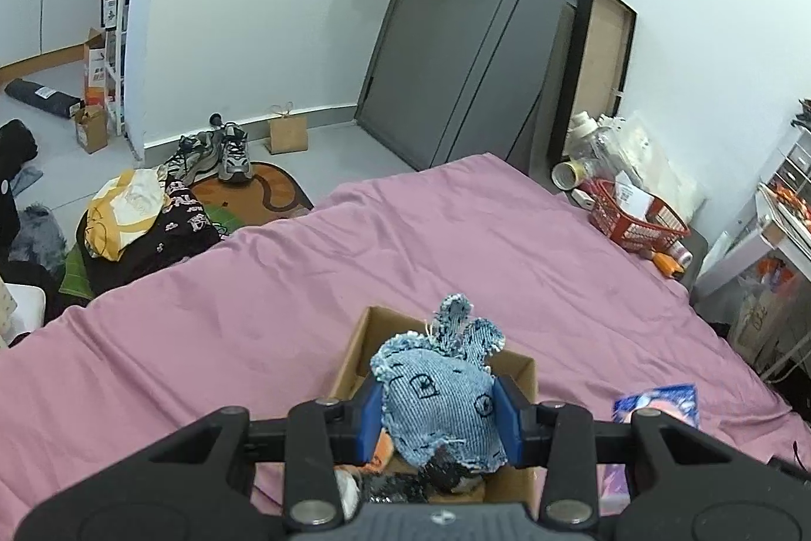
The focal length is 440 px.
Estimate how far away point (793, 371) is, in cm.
90.7
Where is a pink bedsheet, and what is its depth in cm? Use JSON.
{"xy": [248, 323], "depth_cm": 39.3}
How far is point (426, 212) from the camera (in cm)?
60.4
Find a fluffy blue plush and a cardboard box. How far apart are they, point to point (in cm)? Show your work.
Fluffy blue plush: pixel (438, 382), depth ≈ 13.8 cm
Cardboard box: pixel (88, 119), depth ≈ 96.8 cm
Difference in the image plane ≈ 122.7 cm
Depth difference = 96.8 − 13.8 = 83.0 cm
Straight-line distance = √(difference in the image plane² + depth difference²) = √(122.7² + 83.0²) = 148.1 cm
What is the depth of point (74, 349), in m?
0.29
